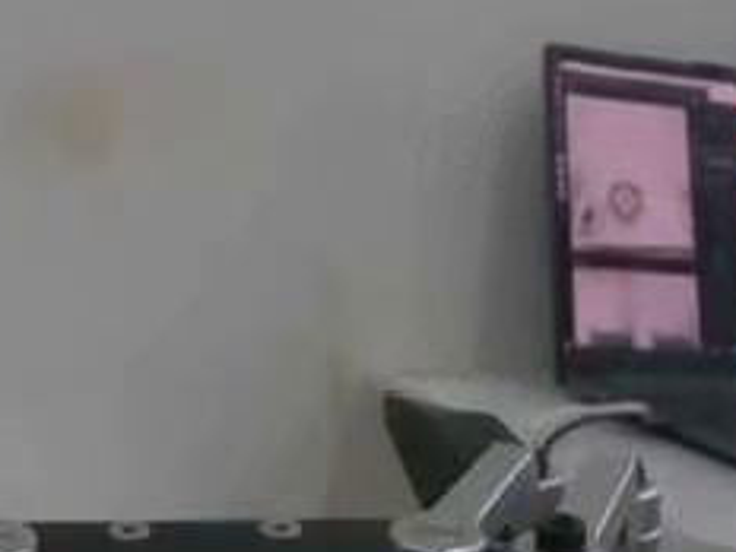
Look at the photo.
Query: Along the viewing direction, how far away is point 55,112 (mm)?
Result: 719
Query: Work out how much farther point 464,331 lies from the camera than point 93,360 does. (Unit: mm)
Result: 129
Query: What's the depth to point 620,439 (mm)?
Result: 681
